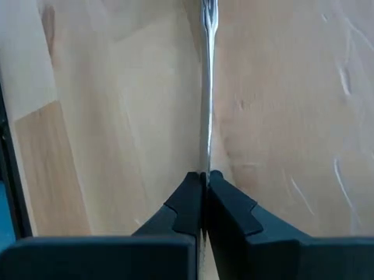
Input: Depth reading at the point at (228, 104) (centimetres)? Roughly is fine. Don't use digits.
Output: Eleven centimetres
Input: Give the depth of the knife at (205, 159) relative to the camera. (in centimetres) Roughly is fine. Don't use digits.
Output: Twelve centimetres
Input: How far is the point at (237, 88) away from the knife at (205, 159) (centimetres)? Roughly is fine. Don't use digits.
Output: Three centimetres
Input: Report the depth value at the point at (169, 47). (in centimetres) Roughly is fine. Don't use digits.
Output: Twelve centimetres
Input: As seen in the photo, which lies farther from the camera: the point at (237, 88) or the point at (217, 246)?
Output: The point at (237, 88)
